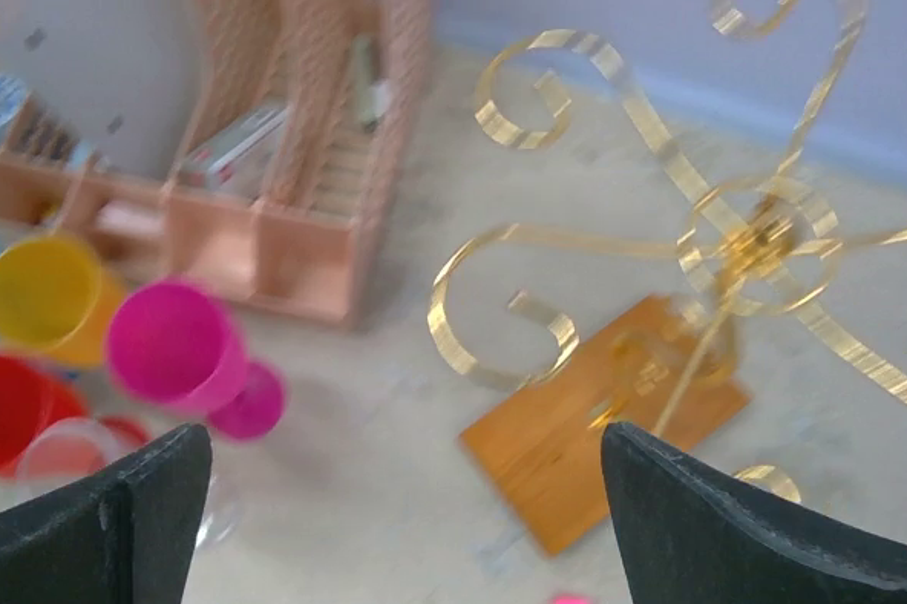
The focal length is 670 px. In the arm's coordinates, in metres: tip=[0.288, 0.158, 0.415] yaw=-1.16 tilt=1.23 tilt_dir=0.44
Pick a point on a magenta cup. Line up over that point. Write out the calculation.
Magenta cup: at (181, 365)
Spot straight below the gripper: (448, 547)
Offset right in the image ≈ -0.195 m
Offset up in the image ≈ 0.128 m
Image right, in the arm's axes = (cos(yaw), sin(yaw)) = (cos(-1.16), sin(-1.16)) = (0.399, -0.917)
Image up, in the arm's axes = (-sin(yaw), cos(yaw)) = (0.917, 0.399)
Move = offset right × image right + offset up × image up = -0.195 × (0.399, -0.917) + 0.128 × (0.917, 0.399) = (0.040, 0.230) m
Target = tip + move = (0.288, 0.158) + (0.040, 0.230) = (0.328, 0.388) m
Length of the move = √(0.040² + 0.230²) = 0.233 m
Lined up already (within 0.02 m)? 0.233 ≥ 0.02, so no
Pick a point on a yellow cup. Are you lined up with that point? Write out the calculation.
Yellow cup: at (49, 296)
Spot straight below the gripper: (448, 547)
Offset right in the image ≈ -0.288 m
Offset up in the image ≈ 0.172 m
Image right, in the arm's axes = (cos(yaw), sin(yaw)) = (cos(-1.16), sin(-1.16)) = (0.399, -0.917)
Image up, in the arm's axes = (-sin(yaw), cos(yaw)) = (0.917, 0.399)
Move = offset right × image right + offset up × image up = -0.288 × (0.399, -0.917) + 0.172 × (0.917, 0.399) = (0.043, 0.333) m
Target = tip + move = (0.288, 0.158) + (0.043, 0.333) = (0.331, 0.491) m
Length of the move = √(0.043² + 0.333²) = 0.336 m
Lined up (within 0.02 m)? 0.336 ≥ 0.02, so no
